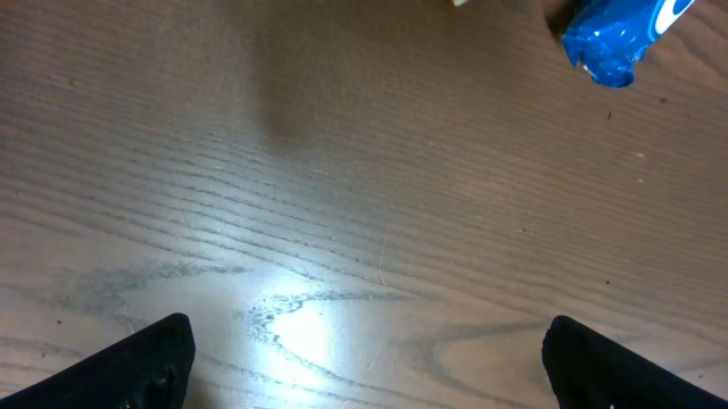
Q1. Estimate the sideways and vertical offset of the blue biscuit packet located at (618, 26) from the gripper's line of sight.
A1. 5.0 inches right and 2.8 inches up should do it.

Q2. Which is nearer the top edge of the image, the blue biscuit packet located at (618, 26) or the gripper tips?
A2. The blue biscuit packet located at (618, 26) is nearer the top of the image than the gripper tips.

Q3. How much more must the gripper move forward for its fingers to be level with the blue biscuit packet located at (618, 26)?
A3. Close to 5.2 inches.

